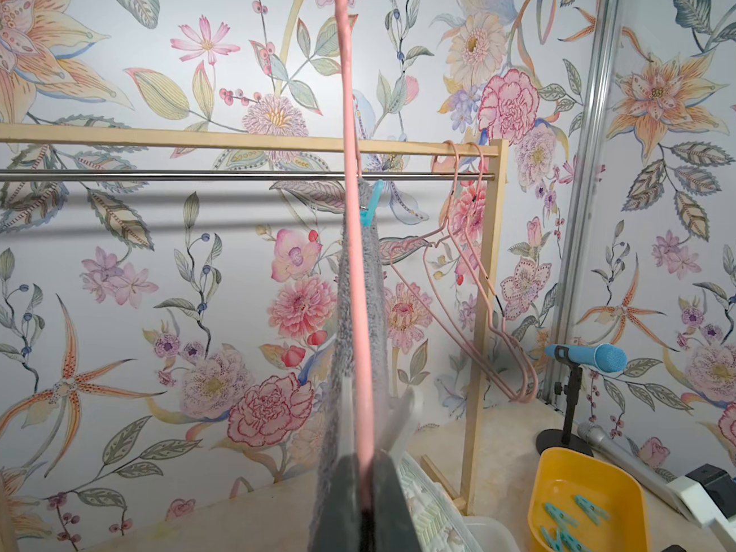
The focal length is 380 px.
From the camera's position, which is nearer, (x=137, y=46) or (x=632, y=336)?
(x=137, y=46)

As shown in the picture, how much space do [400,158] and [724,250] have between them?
24.56 inches

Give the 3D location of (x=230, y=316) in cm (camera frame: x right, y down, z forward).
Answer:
(-22.8, 6.2, 63.0)

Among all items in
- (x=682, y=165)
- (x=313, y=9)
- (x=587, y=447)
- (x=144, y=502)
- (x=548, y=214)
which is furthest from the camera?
(x=548, y=214)

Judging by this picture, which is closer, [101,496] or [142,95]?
[142,95]

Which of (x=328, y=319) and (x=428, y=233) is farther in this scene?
(x=428, y=233)

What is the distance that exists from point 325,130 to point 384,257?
24.4cm

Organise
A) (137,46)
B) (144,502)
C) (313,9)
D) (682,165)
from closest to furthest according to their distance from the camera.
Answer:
(137,46) < (313,9) < (144,502) < (682,165)

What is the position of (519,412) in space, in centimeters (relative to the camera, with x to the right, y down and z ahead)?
(38.5, 32.4, 97.5)

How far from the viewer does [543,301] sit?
0.981 metres

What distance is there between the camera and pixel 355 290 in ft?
0.359

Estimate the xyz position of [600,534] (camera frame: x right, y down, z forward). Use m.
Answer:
(0.396, 0.411, 0.657)

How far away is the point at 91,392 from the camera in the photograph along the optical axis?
567mm

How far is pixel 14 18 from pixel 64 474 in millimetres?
581

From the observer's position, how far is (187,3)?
501 mm

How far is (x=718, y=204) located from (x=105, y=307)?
3.464ft

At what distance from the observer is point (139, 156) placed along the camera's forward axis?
0.520m

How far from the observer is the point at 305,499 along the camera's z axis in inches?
28.13

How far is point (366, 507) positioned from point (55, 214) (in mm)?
594

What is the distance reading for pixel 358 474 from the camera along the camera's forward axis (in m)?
0.088

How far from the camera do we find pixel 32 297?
19.94 inches

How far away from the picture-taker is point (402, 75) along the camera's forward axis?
2.177ft

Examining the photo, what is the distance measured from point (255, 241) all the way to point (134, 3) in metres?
0.330
